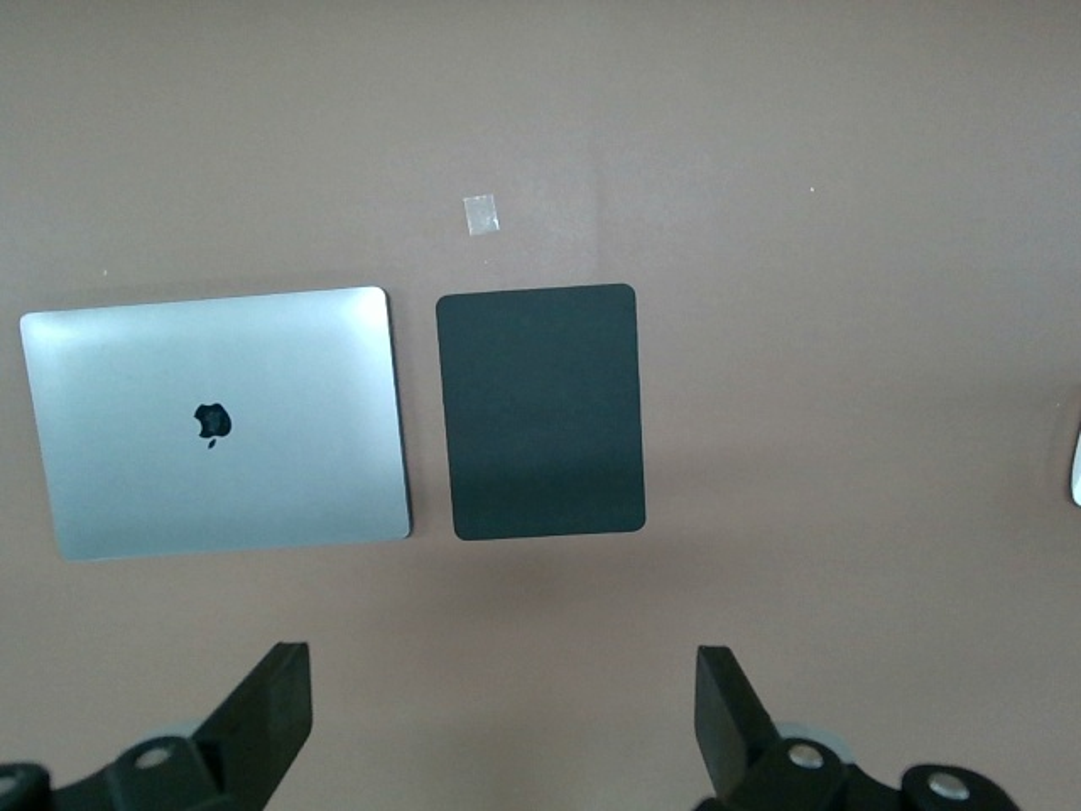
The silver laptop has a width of 8.3in.
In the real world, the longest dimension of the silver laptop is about 12.0in.
